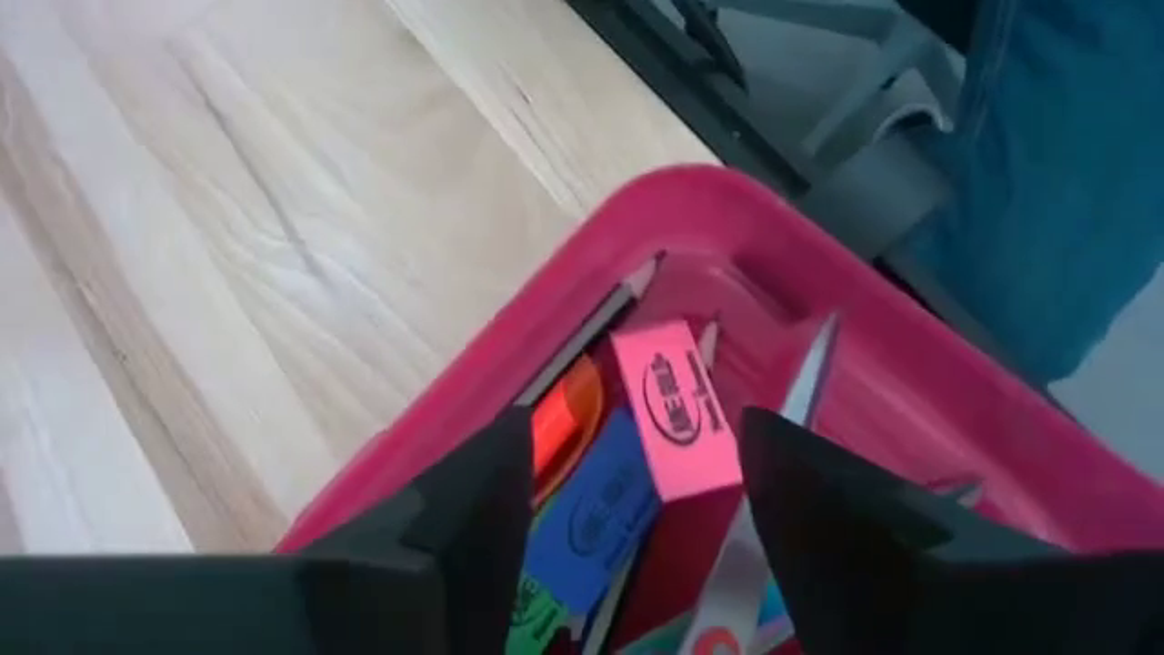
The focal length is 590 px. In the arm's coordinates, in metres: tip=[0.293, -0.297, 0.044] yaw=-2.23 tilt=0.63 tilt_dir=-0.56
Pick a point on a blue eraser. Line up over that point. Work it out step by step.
Blue eraser: pixel (592, 519)
Going straight down, the gripper lands at: (640, 447)
Gap right in the picture ≈ -0.011 m
Gap up in the picture ≈ -0.016 m
Picture right, in the arm's axes = (cos(yaw), sin(yaw)) = (cos(-2.23), sin(-2.23)) = (-0.612, -0.790)
Picture up, in the arm's axes = (-sin(yaw), cos(yaw)) = (0.790, -0.612)
Move = gap right × picture right + gap up × picture up = -0.011 × (-0.612, -0.790) + (-0.016) × (0.790, -0.612) = (-0.006, 0.018) m
Goal = tip + move = (0.293, -0.297) + (-0.006, 0.018) = (0.287, -0.279) m
Distance to move = √((-0.006)² + 0.018²) = 0.019 m
Lined up before moving (within 0.02 m)? 0.019 < 0.02, so yes
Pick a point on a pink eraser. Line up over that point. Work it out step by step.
Pink eraser: pixel (681, 412)
Going straight down, the gripper lands at: (640, 447)
Gap right in the picture ≈ 0.009 m
Gap up in the picture ≈ 0.007 m
Picture right, in the arm's axes = (cos(yaw), sin(yaw)) = (cos(-2.23), sin(-2.23)) = (-0.612, -0.790)
Picture up, in the arm's axes = (-sin(yaw), cos(yaw)) = (0.790, -0.612)
Move = gap right × picture right + gap up × picture up = 0.009 × (-0.612, -0.790) + 0.007 × (0.790, -0.612) = (0.000, -0.011) m
Goal = tip + move = (0.293, -0.297) + (0.000, -0.011) = (0.293, -0.308) m
Distance to move = √(0.000² + (-0.011)²) = 0.011 m
Lined up before moving (within 0.02 m)? 0.011 < 0.02, so yes
